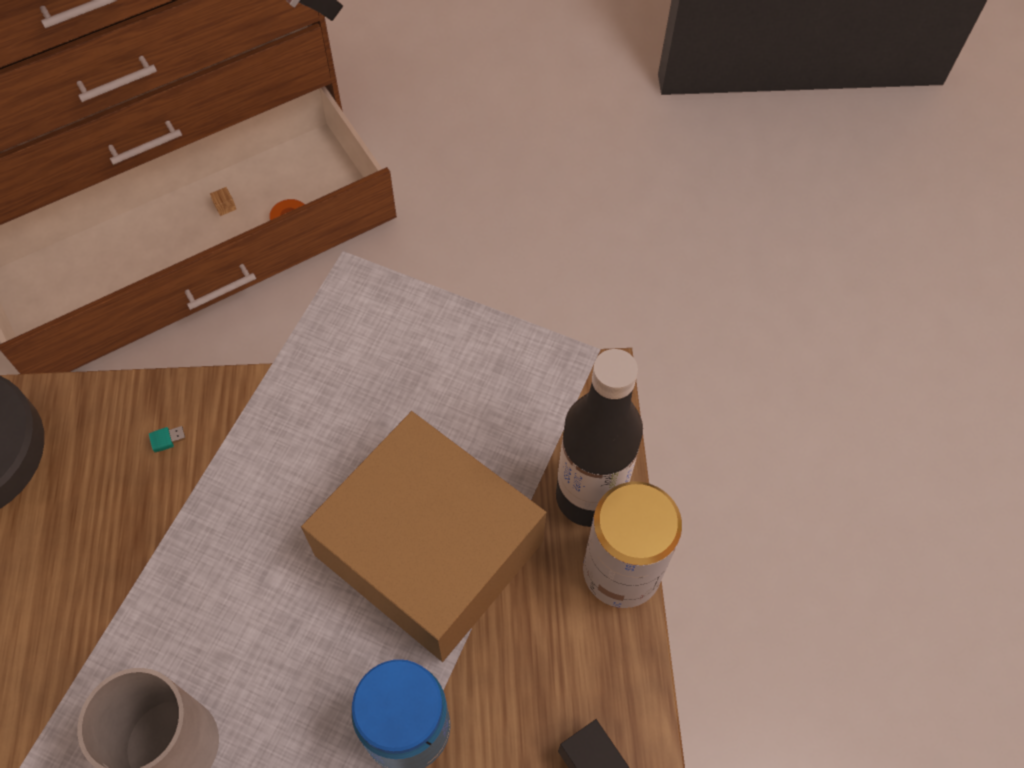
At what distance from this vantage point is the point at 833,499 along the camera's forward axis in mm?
1706

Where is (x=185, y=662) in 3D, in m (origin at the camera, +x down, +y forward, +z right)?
(0.225, 0.850, -0.263)

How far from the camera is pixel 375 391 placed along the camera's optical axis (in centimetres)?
96.6

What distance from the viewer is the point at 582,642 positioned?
33.93 inches

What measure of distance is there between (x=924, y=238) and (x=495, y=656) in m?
1.43

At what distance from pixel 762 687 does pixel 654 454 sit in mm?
402

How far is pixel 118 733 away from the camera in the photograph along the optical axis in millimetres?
794

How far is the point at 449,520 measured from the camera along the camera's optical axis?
0.83m

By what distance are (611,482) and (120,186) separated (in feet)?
4.55

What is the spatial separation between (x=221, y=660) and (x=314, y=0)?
51.7 cm

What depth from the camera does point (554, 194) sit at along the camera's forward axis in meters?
1.99

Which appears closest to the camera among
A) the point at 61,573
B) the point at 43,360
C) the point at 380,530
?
the point at 380,530

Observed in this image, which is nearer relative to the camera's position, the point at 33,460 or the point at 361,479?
the point at 361,479

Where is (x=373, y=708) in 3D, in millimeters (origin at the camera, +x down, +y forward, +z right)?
(229, 742, -98)

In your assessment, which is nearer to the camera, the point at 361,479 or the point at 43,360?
the point at 361,479

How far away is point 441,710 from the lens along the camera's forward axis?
0.75 meters

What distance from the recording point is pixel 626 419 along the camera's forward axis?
30.04 inches
